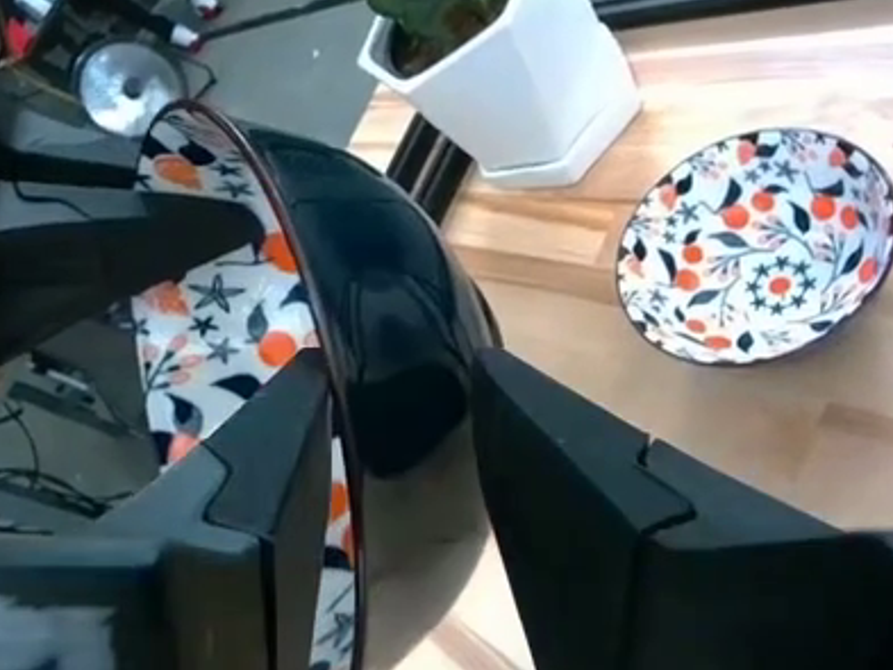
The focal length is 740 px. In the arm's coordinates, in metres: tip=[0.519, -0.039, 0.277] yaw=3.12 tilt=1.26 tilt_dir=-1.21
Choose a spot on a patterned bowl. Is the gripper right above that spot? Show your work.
Patterned bowl: at (762, 235)
Spot straight below the gripper: (419, 390)
Error right in the picture ≈ -0.001 m
Error up in the picture ≈ 0.202 m
Picture right, in the arm's axes = (cos(yaw), sin(yaw)) = (cos(3.12), sin(3.12)) = (-1.000, 0.022)
Picture up, in the arm's axes = (-sin(yaw), cos(yaw)) = (-0.022, -1.000)
Move = error right × picture right + error up × picture up = -0.001 × (-1.000, 0.022) + 0.202 × (-0.022, -1.000) = (-0.003, -0.202) m
Target = tip + move = (0.519, -0.039) + (-0.003, -0.202) = (0.516, -0.241) m
Length of the move = √((-0.003)² + (-0.202)²) = 0.202 m
Lined up (within 0.02 m)? 0.202 ≥ 0.02, so no
